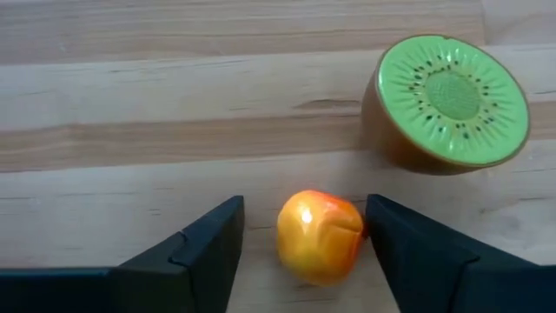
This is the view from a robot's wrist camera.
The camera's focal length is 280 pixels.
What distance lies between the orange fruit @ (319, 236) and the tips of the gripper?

2.6 cm

